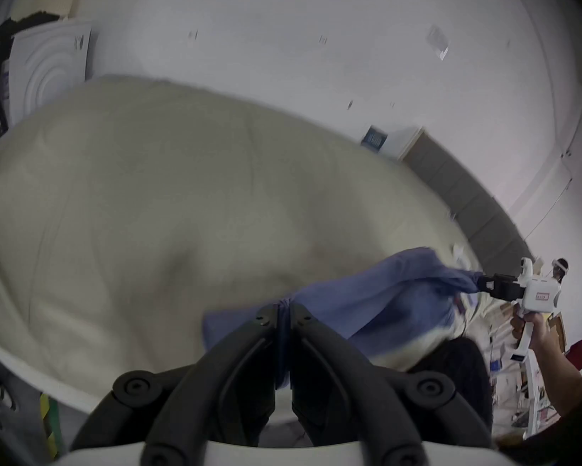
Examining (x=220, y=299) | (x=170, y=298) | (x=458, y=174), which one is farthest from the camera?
(x=458, y=174)

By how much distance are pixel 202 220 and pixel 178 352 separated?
7.69 inches

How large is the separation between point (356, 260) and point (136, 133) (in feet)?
1.895

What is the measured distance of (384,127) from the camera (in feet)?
3.889

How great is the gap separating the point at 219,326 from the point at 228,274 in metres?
0.076

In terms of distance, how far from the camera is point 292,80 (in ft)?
2.929

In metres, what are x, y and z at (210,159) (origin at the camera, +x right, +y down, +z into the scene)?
(-0.175, -0.159, 0.396)

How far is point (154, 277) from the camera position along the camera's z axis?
0.209 meters

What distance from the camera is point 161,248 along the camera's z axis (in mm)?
236

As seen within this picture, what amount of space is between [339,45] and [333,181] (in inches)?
34.72

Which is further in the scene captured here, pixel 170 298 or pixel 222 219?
pixel 222 219

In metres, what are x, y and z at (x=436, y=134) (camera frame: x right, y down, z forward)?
(1.200, -0.777, 1.236)

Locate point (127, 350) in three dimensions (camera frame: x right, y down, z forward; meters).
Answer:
(-0.169, 0.128, 0.142)

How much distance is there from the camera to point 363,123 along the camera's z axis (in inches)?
45.41

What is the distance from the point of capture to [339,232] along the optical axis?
0.426 meters

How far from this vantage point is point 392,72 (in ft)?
2.863

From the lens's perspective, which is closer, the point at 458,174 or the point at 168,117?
the point at 168,117

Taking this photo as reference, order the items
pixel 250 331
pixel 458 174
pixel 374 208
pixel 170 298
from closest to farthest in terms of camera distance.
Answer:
pixel 250 331, pixel 170 298, pixel 374 208, pixel 458 174

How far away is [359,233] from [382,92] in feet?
3.635

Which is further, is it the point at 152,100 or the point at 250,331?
the point at 152,100

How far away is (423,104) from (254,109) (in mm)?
1207

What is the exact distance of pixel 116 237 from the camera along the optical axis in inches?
8.22

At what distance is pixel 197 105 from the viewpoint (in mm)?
561
